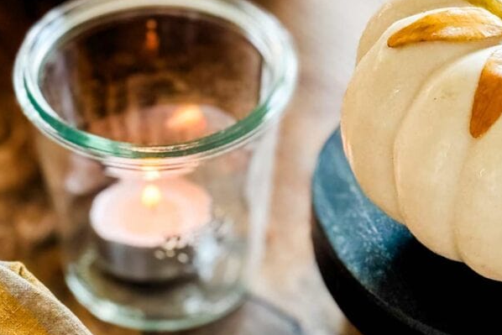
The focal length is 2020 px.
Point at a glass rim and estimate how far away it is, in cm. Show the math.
Location: (157, 1)
Opposite edges: (13, 75), (296, 60)
Size in the image = √((296 − 13)² + (75 − 60)²) = 283 px
Actual size ≈ 8.2 cm
Distance from the camera = focal length × actual size ÷ size in the image = 2020 × 8.2 ÷ 283 = 58.5 cm
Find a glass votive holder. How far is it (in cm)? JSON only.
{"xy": [159, 145], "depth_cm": 55.1}
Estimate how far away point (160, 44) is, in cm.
61.4
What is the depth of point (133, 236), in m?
0.582
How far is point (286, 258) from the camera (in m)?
0.601
